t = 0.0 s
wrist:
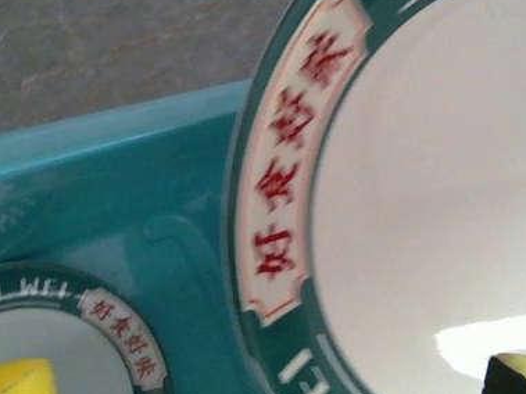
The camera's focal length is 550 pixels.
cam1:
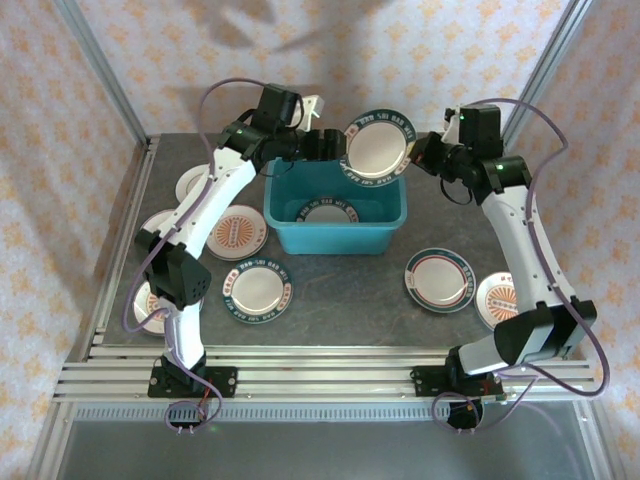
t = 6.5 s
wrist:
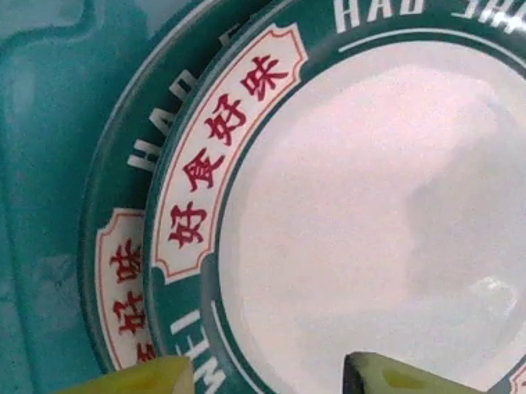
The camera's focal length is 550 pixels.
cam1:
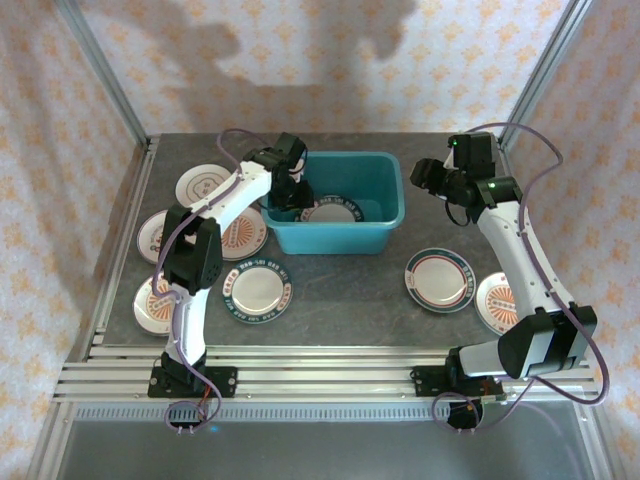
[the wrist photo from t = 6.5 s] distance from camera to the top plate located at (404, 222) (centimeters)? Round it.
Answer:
18 cm or so.
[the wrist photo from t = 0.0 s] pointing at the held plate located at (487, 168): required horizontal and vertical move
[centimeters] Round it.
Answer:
Shift 6 cm to the right and 1 cm up.
